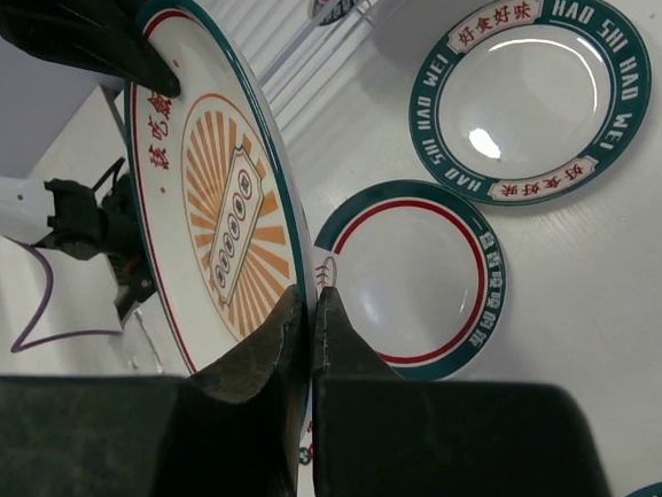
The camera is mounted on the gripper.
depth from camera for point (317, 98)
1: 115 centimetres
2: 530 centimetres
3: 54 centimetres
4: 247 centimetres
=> 3
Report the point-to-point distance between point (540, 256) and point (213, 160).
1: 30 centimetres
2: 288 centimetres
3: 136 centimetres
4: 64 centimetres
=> 1
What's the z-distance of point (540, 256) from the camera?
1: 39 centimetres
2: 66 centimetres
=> 1
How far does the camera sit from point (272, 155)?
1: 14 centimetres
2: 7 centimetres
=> 1
